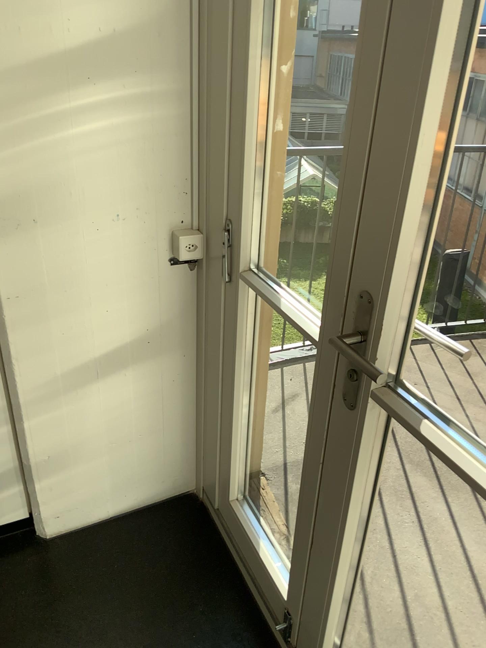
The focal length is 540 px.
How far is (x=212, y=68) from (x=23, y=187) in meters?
0.52

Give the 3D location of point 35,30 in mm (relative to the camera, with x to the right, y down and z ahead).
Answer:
(-442, -619, 1140)

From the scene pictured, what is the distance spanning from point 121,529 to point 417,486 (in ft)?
3.54

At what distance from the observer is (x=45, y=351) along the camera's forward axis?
1470mm

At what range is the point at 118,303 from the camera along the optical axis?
4.93 ft

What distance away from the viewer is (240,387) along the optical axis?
1516 millimetres

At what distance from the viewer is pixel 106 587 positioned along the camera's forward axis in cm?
161

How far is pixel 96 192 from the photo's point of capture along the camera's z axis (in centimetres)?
134

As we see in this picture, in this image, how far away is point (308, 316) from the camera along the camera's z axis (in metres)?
1.18

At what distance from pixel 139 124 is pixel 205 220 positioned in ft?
0.94

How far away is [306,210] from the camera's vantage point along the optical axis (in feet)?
5.41

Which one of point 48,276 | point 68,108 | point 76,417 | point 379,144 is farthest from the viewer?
point 76,417

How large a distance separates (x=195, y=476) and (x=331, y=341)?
3.60 ft

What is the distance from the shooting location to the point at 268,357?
6.03 ft

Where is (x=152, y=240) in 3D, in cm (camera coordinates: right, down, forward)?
(-25, -22, 147)

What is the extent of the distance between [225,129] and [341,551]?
97cm

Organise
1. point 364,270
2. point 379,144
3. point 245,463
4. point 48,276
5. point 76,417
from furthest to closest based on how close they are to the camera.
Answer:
point 245,463, point 76,417, point 48,276, point 364,270, point 379,144

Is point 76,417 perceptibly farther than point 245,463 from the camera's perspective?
No

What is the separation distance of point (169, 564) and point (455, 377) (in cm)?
147

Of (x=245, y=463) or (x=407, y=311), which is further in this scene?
(x=245, y=463)

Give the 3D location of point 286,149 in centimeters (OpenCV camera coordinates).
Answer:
(12, -49, 152)

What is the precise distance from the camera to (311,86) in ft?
4.82

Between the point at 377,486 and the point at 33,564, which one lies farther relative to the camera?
the point at 377,486
